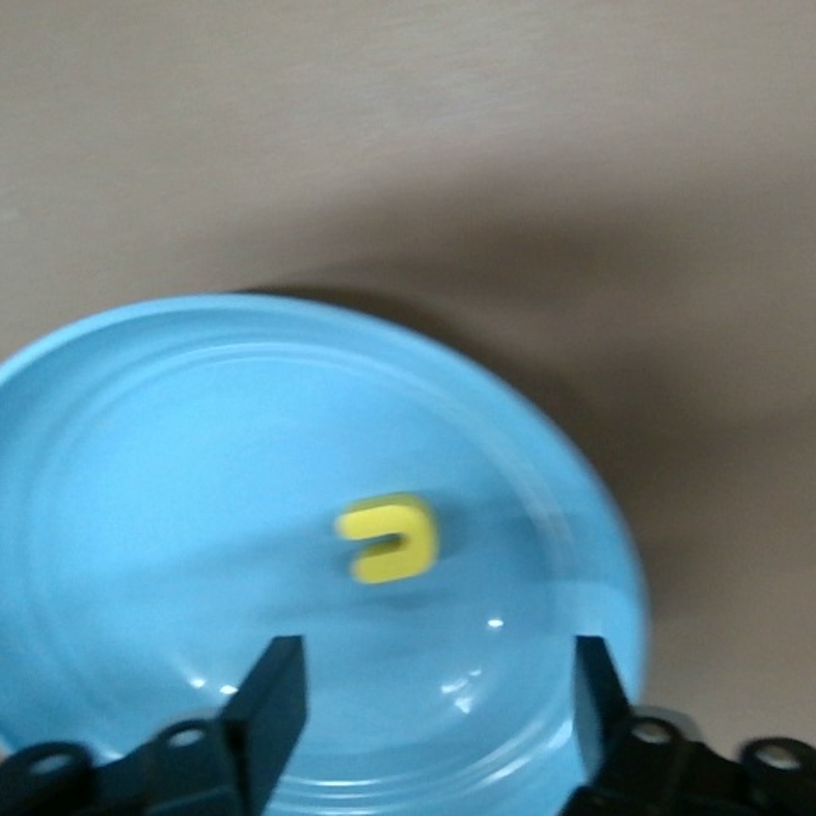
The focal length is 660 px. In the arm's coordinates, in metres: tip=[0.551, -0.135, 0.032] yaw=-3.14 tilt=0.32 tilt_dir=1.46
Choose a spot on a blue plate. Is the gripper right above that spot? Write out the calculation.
Blue plate: at (143, 485)
Spot straight below the gripper: (448, 580)
Offset right in the image ≈ -0.087 m
Offset up in the image ≈ 0.031 m
Image right, in the arm's axes = (cos(yaw), sin(yaw)) = (cos(-3.14), sin(-3.14)) = (-1.000, -0.002)
Image up, in the arm's axes = (-sin(yaw), cos(yaw)) = (0.002, -1.000)
Move = offset right · image right + offset up · image up = -0.087 · (-1.000, -0.002) + 0.031 · (0.002, -1.000) = (0.087, -0.031) m
New position = tip + move = (0.551, -0.135) + (0.087, -0.031) = (0.638, -0.166) m
Distance to move = √(0.087² + (-0.031)²) = 0.092 m
Lined up (within 0.02 m)? 0.092 ≥ 0.02, so no
